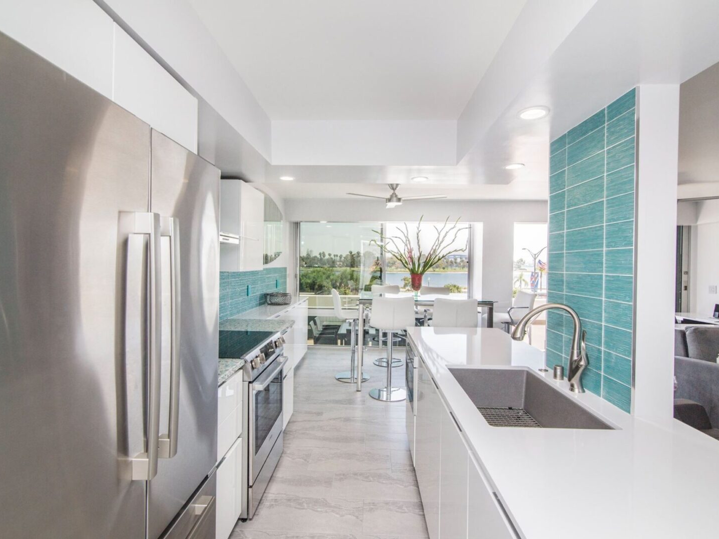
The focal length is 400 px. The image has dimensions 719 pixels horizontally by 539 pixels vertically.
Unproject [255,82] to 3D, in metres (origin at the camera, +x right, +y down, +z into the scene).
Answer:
(-0.59, -1.06, 2.25)

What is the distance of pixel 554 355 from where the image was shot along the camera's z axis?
2060 millimetres

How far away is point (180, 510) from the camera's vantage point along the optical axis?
130cm

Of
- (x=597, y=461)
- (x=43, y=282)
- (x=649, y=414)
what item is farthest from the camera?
(x=649, y=414)

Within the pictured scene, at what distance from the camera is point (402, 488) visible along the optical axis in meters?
2.50

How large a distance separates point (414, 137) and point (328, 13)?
1.40 m

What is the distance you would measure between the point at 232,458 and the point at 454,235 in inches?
203

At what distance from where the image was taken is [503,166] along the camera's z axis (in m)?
2.92

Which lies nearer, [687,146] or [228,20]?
[228,20]

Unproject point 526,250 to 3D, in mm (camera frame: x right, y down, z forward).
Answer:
(2688, -313, 6581)

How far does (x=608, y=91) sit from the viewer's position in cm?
154

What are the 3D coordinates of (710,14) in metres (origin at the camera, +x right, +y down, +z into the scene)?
(0.90, -0.65, 1.06)

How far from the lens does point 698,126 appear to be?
253 cm

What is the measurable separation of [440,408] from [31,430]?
1.45 metres

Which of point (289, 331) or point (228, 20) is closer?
point (228, 20)

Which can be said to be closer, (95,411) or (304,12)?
(95,411)

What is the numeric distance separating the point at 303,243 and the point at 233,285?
2656 mm

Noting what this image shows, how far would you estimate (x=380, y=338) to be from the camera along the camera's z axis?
5.61 metres

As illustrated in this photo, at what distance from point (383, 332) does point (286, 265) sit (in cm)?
191

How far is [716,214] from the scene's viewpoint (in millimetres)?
5505

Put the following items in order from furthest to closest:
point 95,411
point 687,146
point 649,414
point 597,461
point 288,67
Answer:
point 687,146 → point 288,67 → point 649,414 → point 597,461 → point 95,411

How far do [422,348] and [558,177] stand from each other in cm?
121

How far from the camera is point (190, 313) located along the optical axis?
132cm
